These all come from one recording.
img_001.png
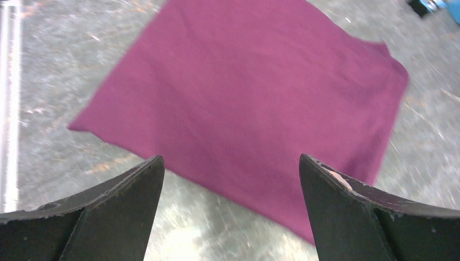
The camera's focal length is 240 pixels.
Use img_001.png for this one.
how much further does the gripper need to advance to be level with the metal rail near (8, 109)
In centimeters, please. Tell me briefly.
15.5 centimetres from the fingertips.

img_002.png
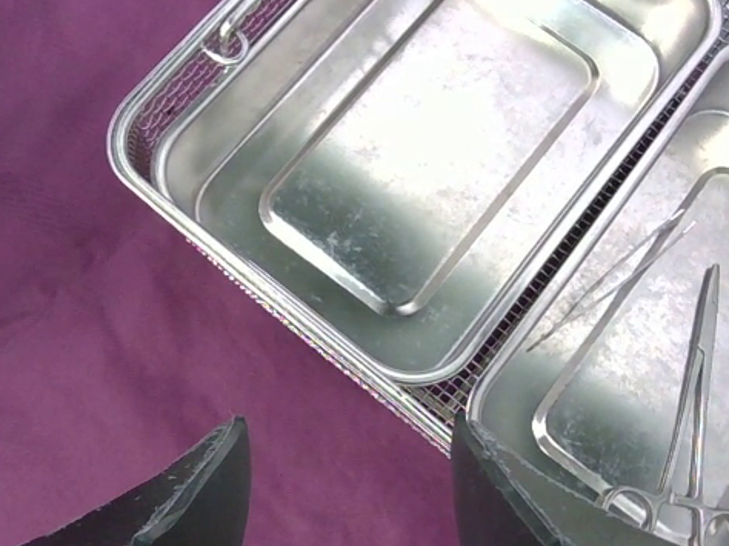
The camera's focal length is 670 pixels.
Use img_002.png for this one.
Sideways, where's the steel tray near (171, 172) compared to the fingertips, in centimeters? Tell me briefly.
Approximately 7.7 centimetres left.

